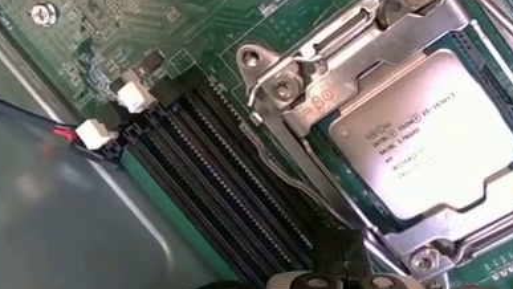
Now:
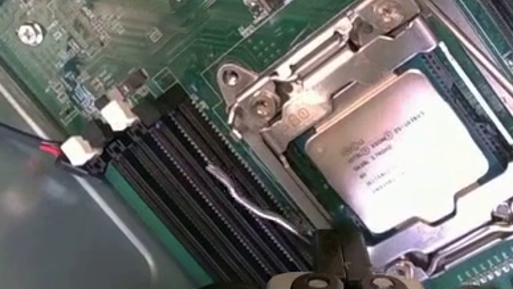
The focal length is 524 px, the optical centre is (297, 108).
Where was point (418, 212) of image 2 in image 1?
[445, 198]
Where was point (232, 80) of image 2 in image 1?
[252, 61]
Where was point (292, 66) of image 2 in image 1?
[316, 46]
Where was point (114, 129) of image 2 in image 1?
[131, 111]
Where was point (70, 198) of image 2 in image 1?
[85, 183]
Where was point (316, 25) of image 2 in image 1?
[341, 3]
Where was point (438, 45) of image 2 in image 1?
[469, 23]
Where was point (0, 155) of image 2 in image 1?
[13, 139]
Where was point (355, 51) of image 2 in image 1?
[383, 29]
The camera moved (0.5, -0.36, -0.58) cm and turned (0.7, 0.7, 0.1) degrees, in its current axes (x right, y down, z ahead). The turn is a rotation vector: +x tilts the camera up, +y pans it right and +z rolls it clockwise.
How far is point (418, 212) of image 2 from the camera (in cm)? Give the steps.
Match in image 1: (445, 198)
Lens distortion: small
With the camera's turn undone = (445, 198) rotated by (-0.7, -0.7, -0.1) degrees = (439, 204)
Shift in x = 439 − 418 = 21 px
Pixels from centre = 439 − 297 = 142 px
Depth = (focal length × move right − pixels from centre × move ahead) / shift = (524 × 0.5 − 142 × (-0.58)) / 21 = (262 − (-82.36)) / 21 = 344.36 / 21 = 16.4 cm
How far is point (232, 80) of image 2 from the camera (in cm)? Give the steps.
Match in image 1: (252, 61)
Lens distortion: small
With the camera's turn undone = (252, 61) rotated by (-0.7, -0.7, -0.1) degrees = (246, 67)
Shift in x = 246 − 232 = 14 px
Pixels from centre = 246 − 297 = -51 px
Depth = (focal length × move right − pixels from centre × move ahead) / shift = (524 × 0.5 − (-51) × (-0.58)) / 14 = (262 − 29.58) / 14 = 232.42 / 14 = 16.6 cm
